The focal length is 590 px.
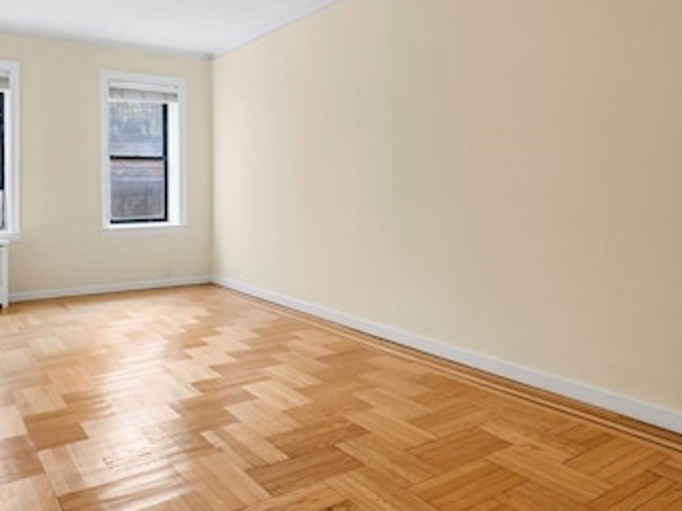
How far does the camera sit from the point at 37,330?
177 inches

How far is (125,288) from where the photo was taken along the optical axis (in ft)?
20.5

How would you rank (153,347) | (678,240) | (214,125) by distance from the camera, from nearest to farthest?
1. (678,240)
2. (153,347)
3. (214,125)

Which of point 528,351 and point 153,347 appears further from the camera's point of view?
point 153,347

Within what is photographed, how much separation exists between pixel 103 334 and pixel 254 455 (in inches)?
92.8

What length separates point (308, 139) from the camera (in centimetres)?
503

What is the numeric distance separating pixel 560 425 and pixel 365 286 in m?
1.93

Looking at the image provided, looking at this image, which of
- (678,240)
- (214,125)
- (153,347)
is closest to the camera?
(678,240)

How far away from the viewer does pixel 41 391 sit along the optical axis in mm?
3224

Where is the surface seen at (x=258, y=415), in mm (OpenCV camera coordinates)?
(-415, 768, 2978)

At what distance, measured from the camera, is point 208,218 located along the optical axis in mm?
6713

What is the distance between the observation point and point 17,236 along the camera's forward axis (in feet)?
18.1

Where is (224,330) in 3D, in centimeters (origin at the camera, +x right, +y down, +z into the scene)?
(-91, 56, 458)

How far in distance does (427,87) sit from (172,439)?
104 inches

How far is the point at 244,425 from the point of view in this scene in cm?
286

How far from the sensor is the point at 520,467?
2536mm

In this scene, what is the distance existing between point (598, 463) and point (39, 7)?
16.5 ft

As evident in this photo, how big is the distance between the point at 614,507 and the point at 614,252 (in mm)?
1258

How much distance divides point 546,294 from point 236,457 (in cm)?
187

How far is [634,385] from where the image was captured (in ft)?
10.00

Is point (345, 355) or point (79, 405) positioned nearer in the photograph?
point (79, 405)

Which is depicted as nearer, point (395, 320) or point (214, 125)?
point (395, 320)

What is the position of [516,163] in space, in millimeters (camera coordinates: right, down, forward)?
(990, -539, 3420)
